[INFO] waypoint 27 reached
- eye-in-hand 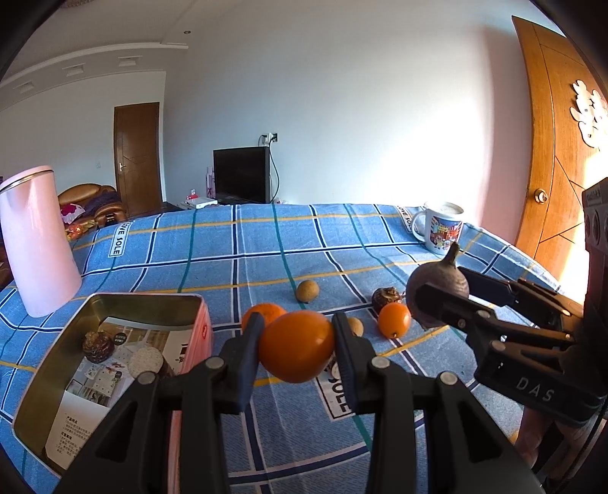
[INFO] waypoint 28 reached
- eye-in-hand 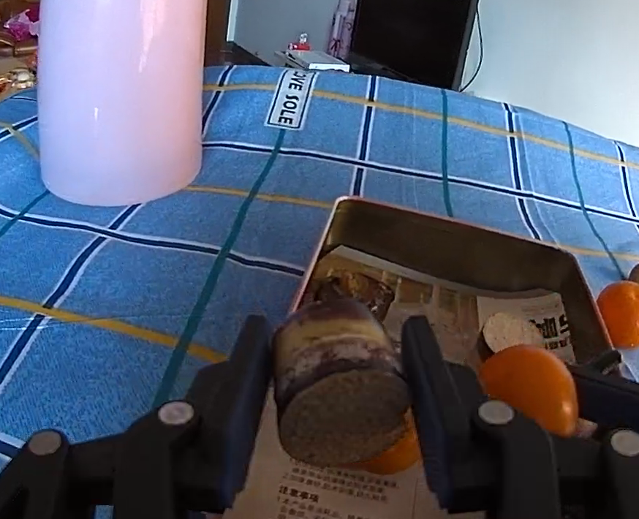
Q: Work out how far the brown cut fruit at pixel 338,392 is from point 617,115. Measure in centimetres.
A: 149 cm.
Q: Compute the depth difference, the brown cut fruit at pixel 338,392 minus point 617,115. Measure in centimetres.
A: -105 cm.
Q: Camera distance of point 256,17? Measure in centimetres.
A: 345 cm.
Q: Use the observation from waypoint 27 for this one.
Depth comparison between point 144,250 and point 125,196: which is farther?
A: Point 125,196.
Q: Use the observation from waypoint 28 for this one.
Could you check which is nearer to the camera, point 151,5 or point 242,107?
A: Point 151,5.
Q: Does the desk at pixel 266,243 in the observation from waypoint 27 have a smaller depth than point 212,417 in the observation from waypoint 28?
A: No.
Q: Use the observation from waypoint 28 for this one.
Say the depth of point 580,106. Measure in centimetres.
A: 125 cm.
